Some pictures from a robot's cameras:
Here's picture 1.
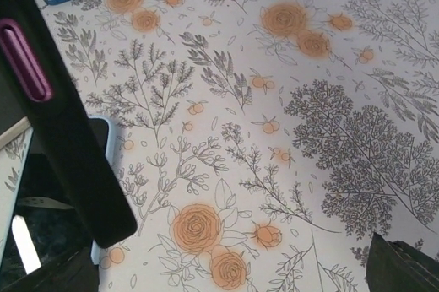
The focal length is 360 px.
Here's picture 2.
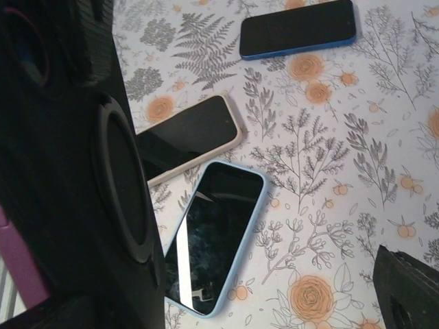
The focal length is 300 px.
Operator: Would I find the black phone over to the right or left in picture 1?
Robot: left
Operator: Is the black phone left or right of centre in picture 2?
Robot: right
